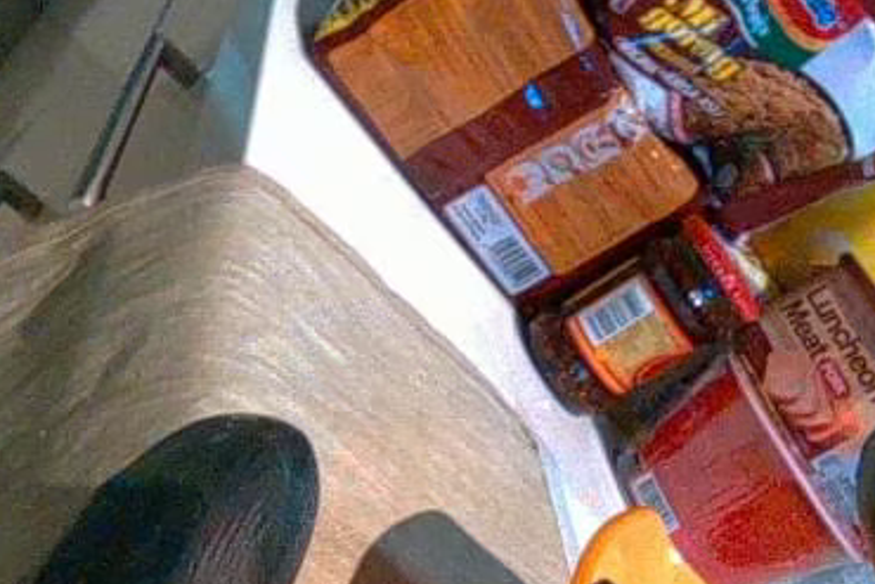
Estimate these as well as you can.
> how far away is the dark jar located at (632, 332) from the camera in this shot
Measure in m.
0.468 m.
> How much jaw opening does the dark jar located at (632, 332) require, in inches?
2.4 in.
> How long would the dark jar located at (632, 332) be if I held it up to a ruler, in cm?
11.0 cm.
